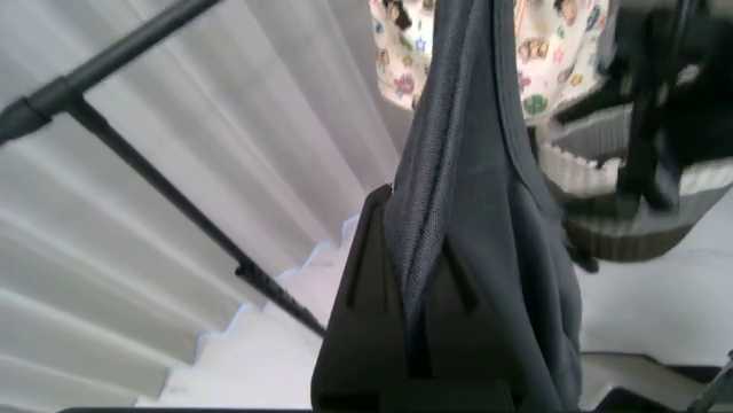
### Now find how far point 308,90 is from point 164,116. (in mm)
452

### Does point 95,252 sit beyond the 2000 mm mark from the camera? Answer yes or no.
no

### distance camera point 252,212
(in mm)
1389

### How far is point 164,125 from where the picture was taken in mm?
1073

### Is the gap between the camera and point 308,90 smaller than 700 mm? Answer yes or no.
no

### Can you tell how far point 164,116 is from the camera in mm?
1061

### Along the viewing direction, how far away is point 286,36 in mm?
1121

